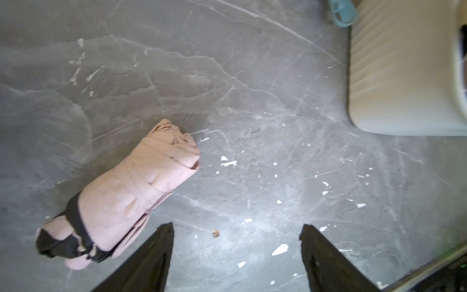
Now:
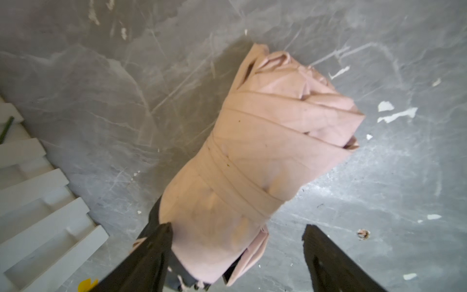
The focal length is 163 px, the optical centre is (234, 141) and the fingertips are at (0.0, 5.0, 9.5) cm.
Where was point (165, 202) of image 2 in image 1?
[86, 188]
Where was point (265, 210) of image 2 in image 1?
[146, 194]
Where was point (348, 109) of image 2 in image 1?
[191, 151]
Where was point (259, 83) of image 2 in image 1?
[157, 134]
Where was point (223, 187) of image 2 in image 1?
[126, 179]
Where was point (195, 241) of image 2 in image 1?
[99, 210]
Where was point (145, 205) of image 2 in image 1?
[57, 210]
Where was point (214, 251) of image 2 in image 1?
[110, 218]
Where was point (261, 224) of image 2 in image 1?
[145, 205]
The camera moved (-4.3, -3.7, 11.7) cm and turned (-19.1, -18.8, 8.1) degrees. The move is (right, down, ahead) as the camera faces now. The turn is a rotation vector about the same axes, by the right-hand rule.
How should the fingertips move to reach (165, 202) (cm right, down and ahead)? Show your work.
Same point in image 1: (86, 188)
Lens distortion: small
Without the rotation = (86, 188) rotated by (19.1, 18.8, -8.1) degrees = (170, 141)
Shift in y = 141 - 202 = -61 px
Pixels from centre = 141 - 141 = 0 px
Depth = (focal length × move down - pixels from centre × move ahead) / shift = (163 × (-3.7) - 0 × 11.7) / (-61) = (-603.1 - 0) / (-61) = -603.1 / (-61) = 9.9 cm
Right of the camera ≈ -4.2 cm
Down from the camera ≈ 3.4 cm
Offset = (right, down, depth) - fingertips = (-4.2, 3.4, 9.9) - (0.0, 5.0, 9.5) = (-4.2, -1.6, 0.4) cm
Would closing now pinch that exact spot? maybe
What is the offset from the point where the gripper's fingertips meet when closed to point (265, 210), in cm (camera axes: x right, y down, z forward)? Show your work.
Same point in image 1: (146, 194)
Lens distortion: small
Without the rotation = (146, 194) rotated by (19.1, 18.8, -8.1) degrees = (213, 142)
Shift in y = 142 - 210 = -68 px
Pixels from centre = 142 - 141 = 1 px
Depth = (focal length × move down - pixels from centre × move ahead) / shift = (163 × (-3.7) - 1 × 11.7) / (-68) = (-603.1 - 11.7) / (-68) = -614.8 / (-68) = 9.0 cm
Right of the camera ≈ 1.7 cm
Down from the camera ≈ 3.5 cm
Offset = (right, down, depth) - fingertips = (1.7, 3.5, 9.0) - (0.0, 5.0, 9.5) = (1.7, -1.5, -0.5) cm
Would closing now pinch that exact spot? maybe
